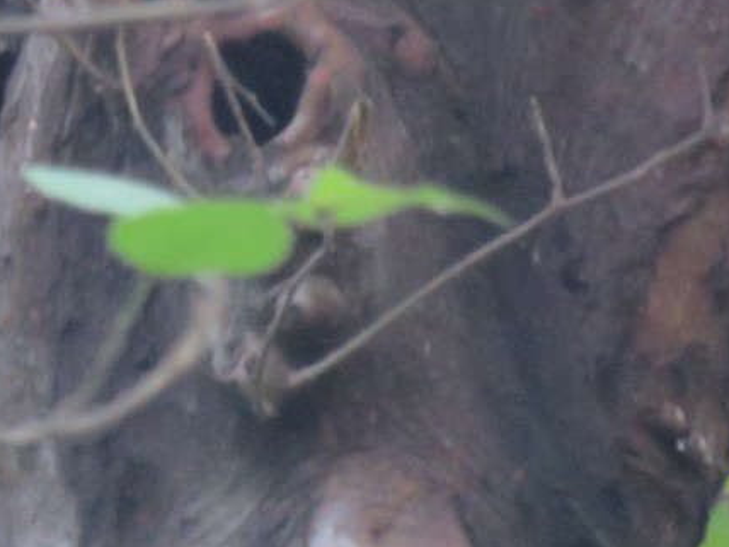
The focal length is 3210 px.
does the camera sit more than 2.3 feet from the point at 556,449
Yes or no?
Yes
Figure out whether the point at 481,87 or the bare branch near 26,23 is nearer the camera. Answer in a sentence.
The bare branch near 26,23 and the point at 481,87 differ in depth, and the closer of them is the bare branch near 26,23.
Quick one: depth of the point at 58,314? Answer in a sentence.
Relative to the camera, the point at 58,314 sits at a depth of 5.4 feet.
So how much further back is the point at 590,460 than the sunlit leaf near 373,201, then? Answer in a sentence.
Along the optical axis, the point at 590,460 is offset behind the sunlit leaf near 373,201 by 1.8 feet.
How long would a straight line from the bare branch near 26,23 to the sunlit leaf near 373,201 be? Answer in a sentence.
The Euclidean distance from the bare branch near 26,23 to the sunlit leaf near 373,201 measures 0.4 feet.
